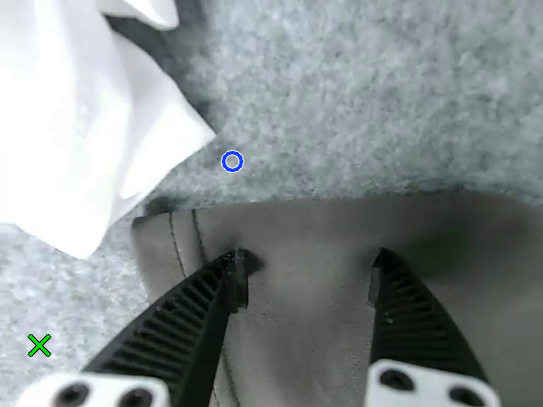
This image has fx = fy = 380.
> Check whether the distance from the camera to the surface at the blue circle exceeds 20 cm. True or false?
False
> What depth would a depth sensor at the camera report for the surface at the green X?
13.8 cm
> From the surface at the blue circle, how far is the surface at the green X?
9.8 cm
